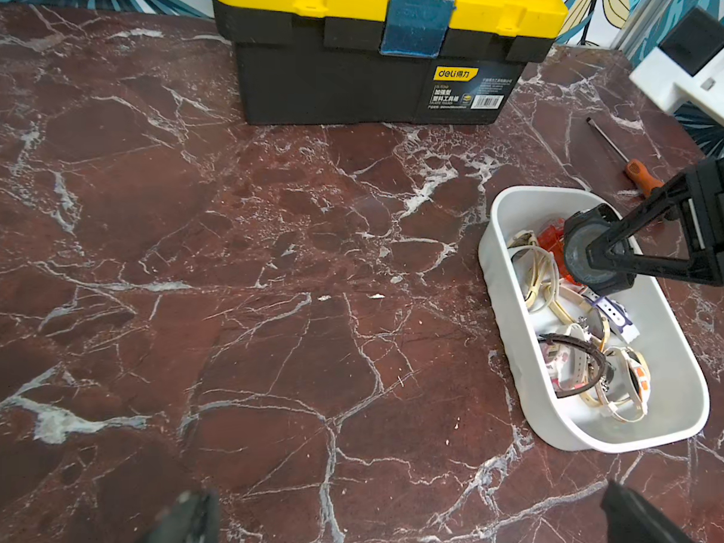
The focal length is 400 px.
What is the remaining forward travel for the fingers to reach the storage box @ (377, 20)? 36.8 cm.
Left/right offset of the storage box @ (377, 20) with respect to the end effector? Left by 3.0 cm.
